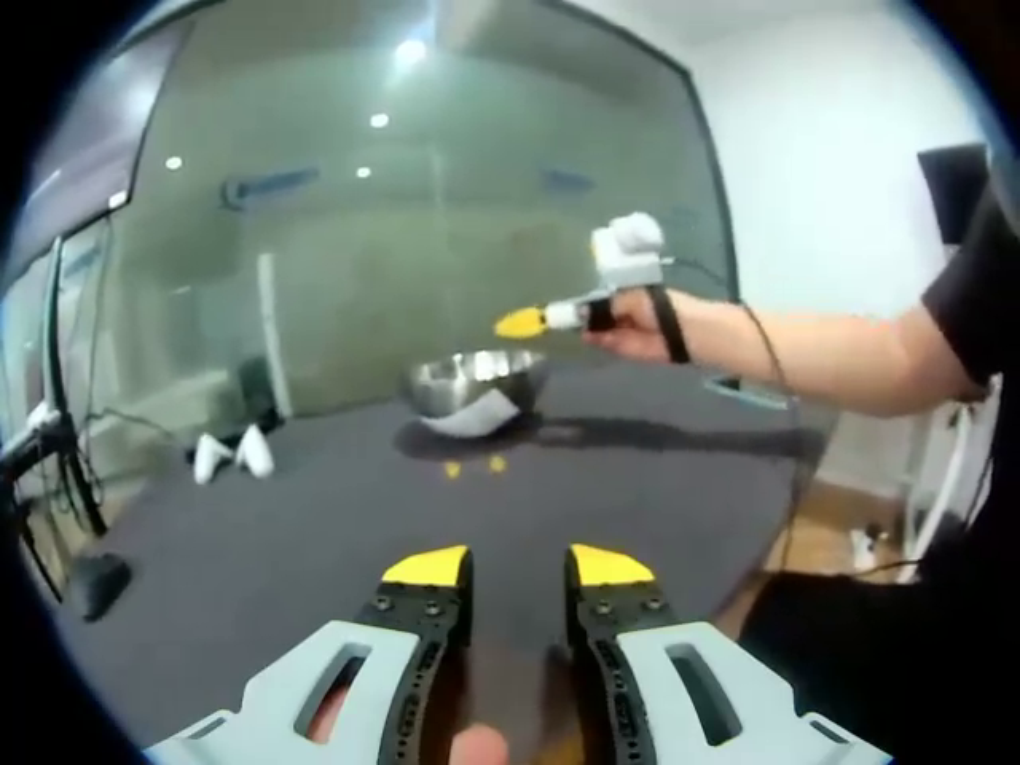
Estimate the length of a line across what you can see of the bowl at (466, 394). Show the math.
Actual size ≈ 15.9 cm
Edge pixels: (409, 404), (543, 385)
Size in pixels = √((543 - 409)² + (404 - 385)²) = 135 px
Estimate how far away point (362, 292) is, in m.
0.653
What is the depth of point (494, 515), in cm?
25.8
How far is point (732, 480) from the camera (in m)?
0.249
